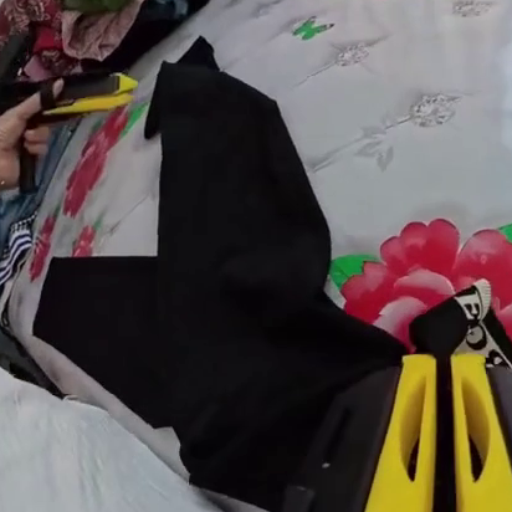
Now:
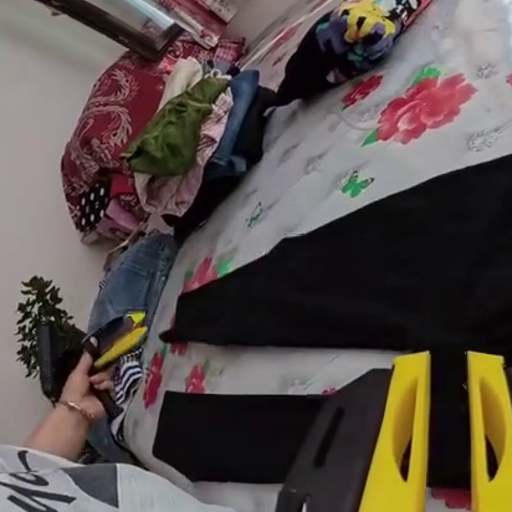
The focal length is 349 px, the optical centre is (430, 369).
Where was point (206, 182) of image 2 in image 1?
[140, 22]
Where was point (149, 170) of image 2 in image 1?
[81, 7]
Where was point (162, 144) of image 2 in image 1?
out of view
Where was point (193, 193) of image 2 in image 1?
[121, 34]
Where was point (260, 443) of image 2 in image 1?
[148, 305]
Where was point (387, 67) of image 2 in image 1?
out of view
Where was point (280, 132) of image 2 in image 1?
out of view
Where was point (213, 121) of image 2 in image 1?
out of view
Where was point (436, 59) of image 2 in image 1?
out of view
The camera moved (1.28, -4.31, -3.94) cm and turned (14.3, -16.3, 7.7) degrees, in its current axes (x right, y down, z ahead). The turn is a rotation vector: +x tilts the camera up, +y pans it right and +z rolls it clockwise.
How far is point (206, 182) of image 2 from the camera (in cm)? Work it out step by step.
Match in image 1: (140, 22)
Lens distortion: too large to triangulate
Depth ≈ 67.0 cm
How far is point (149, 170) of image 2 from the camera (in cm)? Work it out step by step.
Match in image 1: (81, 7)
Lens distortion: too large to triangulate
Depth ≈ 54.8 cm
